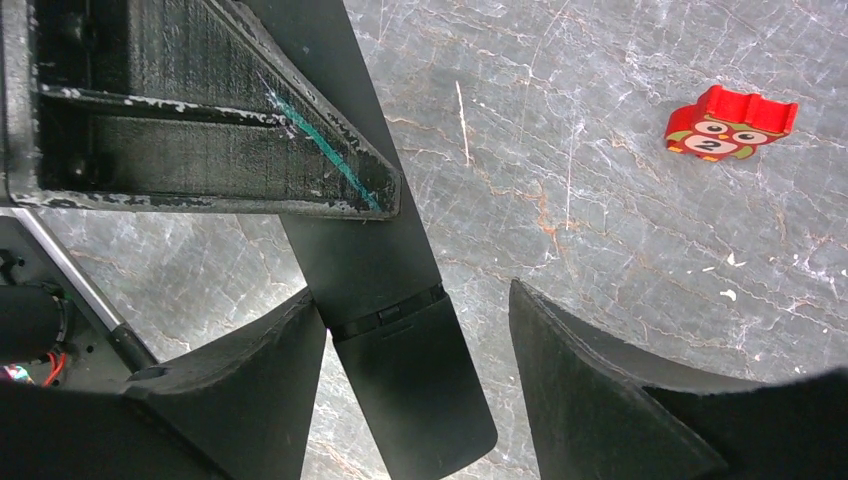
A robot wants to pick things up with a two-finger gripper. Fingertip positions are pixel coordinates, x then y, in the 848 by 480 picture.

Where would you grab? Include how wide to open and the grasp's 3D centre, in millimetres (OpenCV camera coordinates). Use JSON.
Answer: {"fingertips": [[687, 69], [757, 186]], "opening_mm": 89, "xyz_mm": [195, -74, 279]}

